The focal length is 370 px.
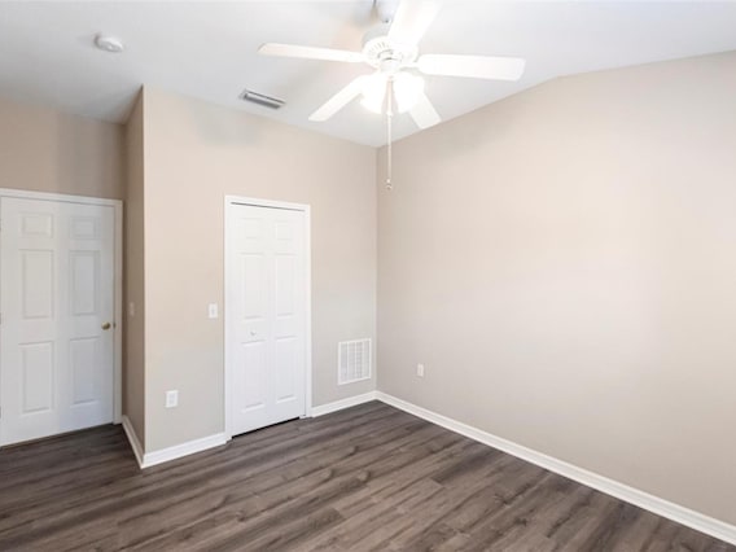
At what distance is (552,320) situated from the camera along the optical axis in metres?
2.72

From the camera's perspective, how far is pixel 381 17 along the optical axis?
1909 mm

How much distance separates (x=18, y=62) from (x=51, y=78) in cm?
20

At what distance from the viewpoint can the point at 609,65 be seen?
93.4 inches

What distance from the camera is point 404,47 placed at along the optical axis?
5.47ft

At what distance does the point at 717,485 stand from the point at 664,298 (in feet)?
3.52

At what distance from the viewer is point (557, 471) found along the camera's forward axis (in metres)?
2.67

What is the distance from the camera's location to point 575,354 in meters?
2.60

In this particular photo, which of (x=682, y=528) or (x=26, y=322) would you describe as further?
(x=26, y=322)

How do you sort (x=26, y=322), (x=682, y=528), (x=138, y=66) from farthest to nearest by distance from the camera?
(x=26, y=322), (x=138, y=66), (x=682, y=528)

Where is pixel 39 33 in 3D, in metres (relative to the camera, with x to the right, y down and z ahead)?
(-1.89, -1.40, 2.12)

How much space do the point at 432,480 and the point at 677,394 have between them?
1.63m

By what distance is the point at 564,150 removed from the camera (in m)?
2.65

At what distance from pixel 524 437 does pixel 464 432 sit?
0.56 metres

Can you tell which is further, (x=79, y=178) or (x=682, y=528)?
(x=79, y=178)

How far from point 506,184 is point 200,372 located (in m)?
2.94

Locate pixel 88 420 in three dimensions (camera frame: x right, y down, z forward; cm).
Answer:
(-253, 131, 334)

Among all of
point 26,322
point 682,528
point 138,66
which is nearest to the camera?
point 682,528

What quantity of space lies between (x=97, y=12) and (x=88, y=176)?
1.80m

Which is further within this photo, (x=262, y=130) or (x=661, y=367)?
(x=262, y=130)

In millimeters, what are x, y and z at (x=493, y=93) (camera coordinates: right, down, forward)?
(991, -1442, 2891)

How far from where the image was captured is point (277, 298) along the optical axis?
3.49 metres

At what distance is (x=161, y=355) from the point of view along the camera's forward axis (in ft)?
9.21
